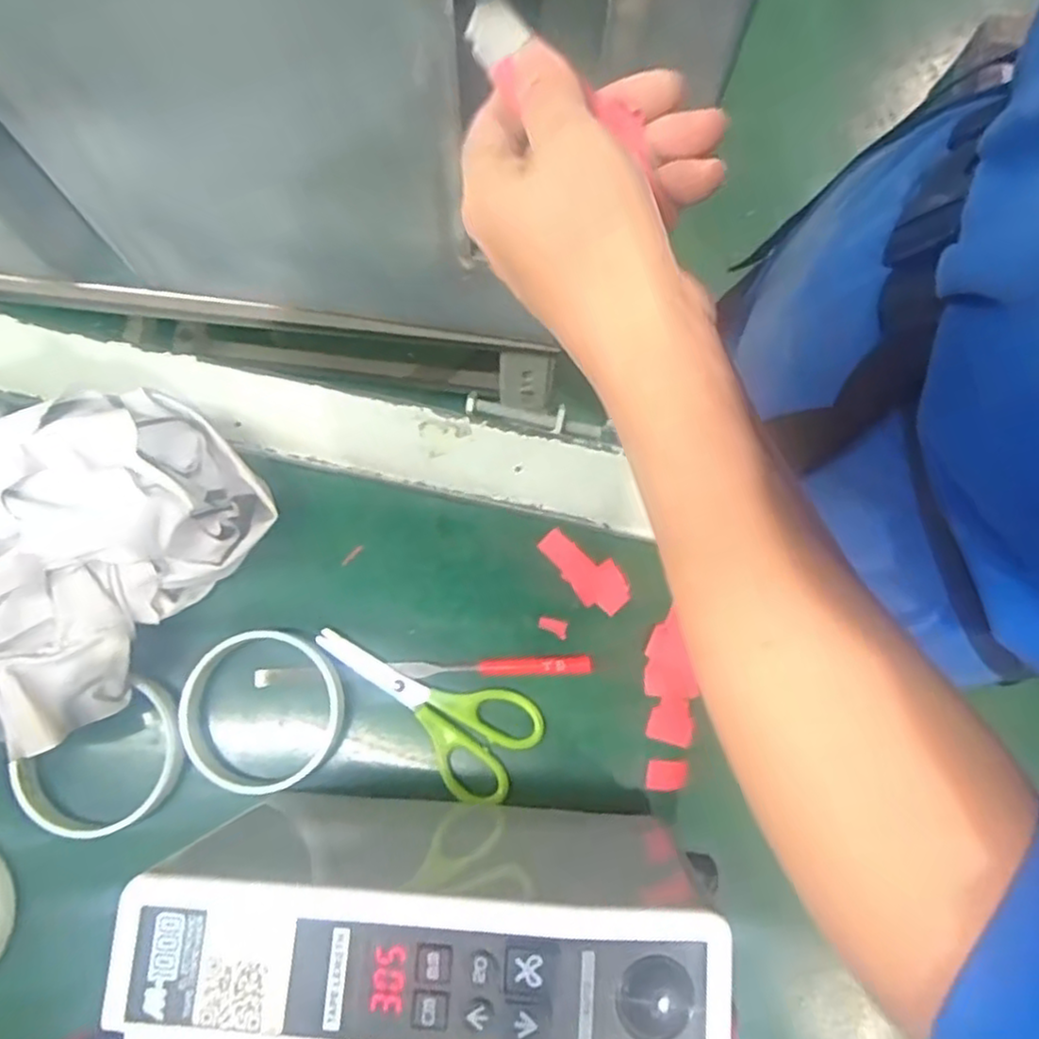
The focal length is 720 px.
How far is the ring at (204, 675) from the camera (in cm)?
38.5
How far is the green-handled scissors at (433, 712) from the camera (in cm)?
39.2
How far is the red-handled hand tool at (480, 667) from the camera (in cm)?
39.3
